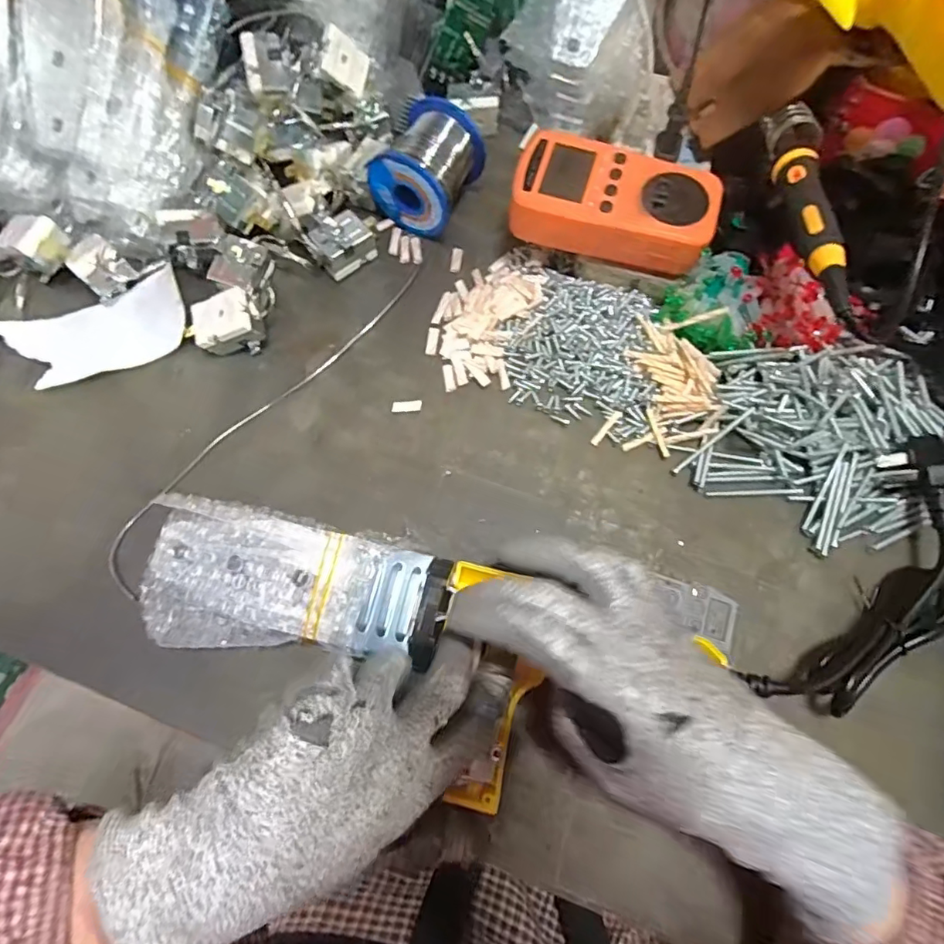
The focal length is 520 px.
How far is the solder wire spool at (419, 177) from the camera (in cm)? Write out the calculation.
Edges: (464, 110), (391, 221)
True span ≈ 9.5 cm
Apparent span = √((464 − 391)² + (221 − 110)²) = 133 px
Depth = focal length × true span / apparent span = 520 × 9.5 / 133 = 37.1 cm
